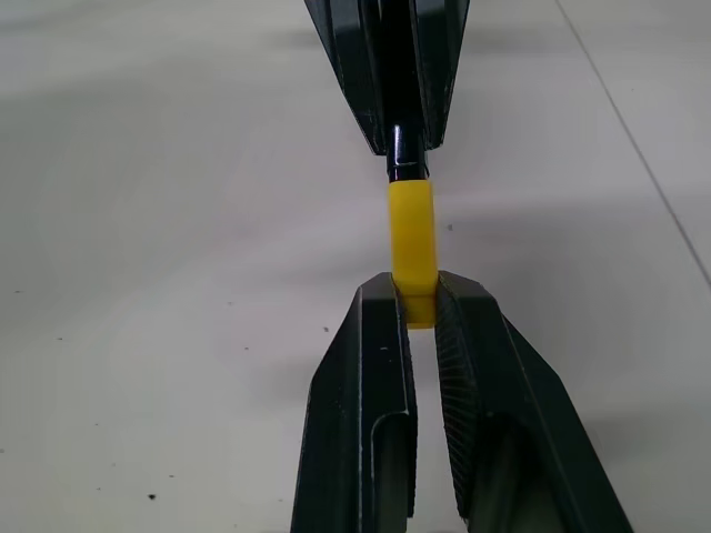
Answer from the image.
How long is it, the cap? In inches, please. Return JSON.
=> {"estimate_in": 1.3}
